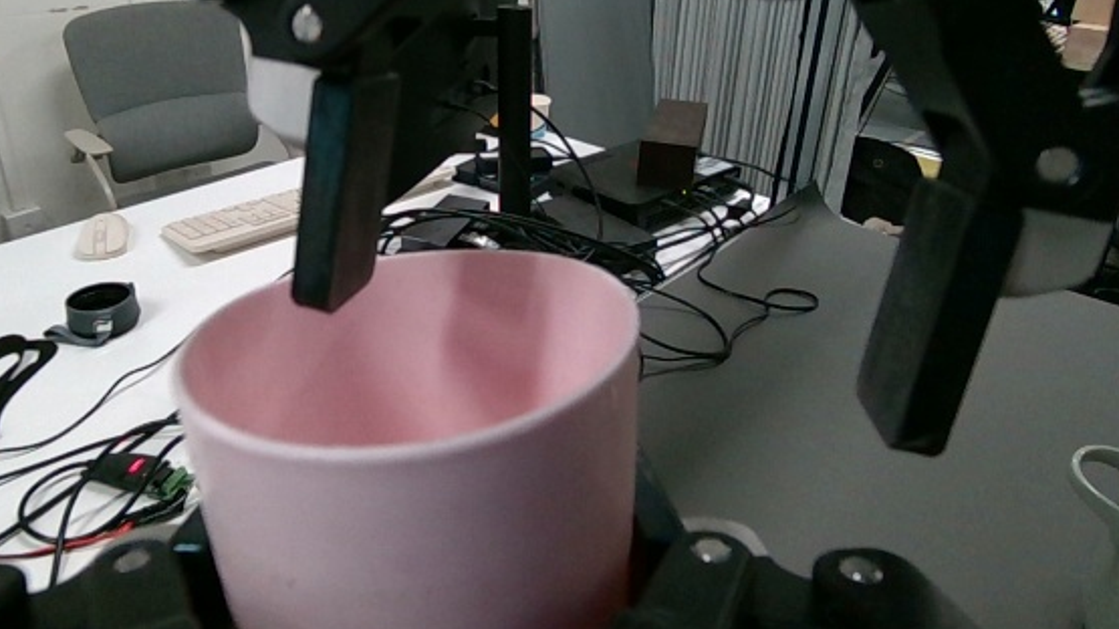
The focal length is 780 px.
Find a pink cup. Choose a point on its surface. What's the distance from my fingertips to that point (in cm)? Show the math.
Where the fingertips would meet: at (447, 505), depth ≈ 16.4 cm
Pink cup: at (412, 454), depth ≈ 8.5 cm
Forward = object depth − fingertip depth = 8.5 − 16.4 = -7.9 cm
Right of the fingertips ≈ 0.1 cm
Down from the fingertips ≈ -3.5 cm
Total distance = √(forward² + right² + down²) = √((-7.9)² + 0.1² + (-3.5)²) = 8.6 cm
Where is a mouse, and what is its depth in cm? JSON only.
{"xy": [101, 240], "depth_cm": 105.2}
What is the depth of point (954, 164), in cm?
11.7
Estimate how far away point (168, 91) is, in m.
2.06
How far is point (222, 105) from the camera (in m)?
2.12
